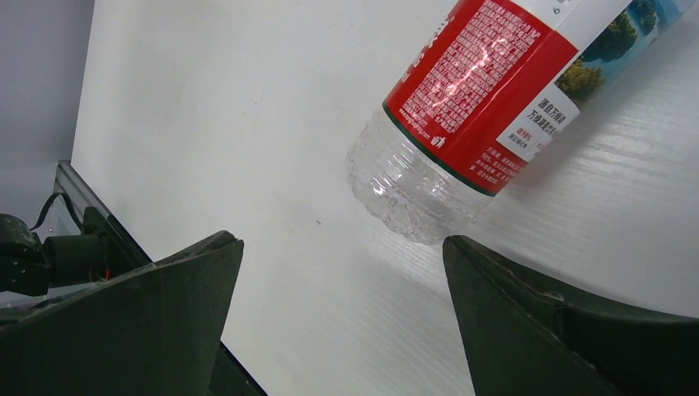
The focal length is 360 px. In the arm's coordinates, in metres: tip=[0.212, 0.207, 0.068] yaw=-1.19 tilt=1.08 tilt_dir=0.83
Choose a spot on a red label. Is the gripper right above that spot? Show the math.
Red label: pixel (494, 57)
Going straight down, the gripper lands at: (413, 233)
Gap right in the picture ≈ 0.063 m
Gap up in the picture ≈ 0.062 m
Picture right, in the arm's axes = (cos(yaw), sin(yaw)) = (cos(-1.19), sin(-1.19)) = (0.372, -0.928)
Picture up, in the arm's axes = (-sin(yaw), cos(yaw)) = (0.928, 0.372)
Move = gap right × picture right + gap up × picture up = 0.063 × (0.372, -0.928) + 0.062 × (0.928, 0.372) = (0.081, -0.035) m
Goal = tip + move = (0.212, 0.207) + (0.081, -0.035) = (0.293, 0.172) m
Distance to move = √(0.081² + (-0.035)²) = 0.088 m
Lined up (within 0.02 m)? 0.088 ≥ 0.02, so no
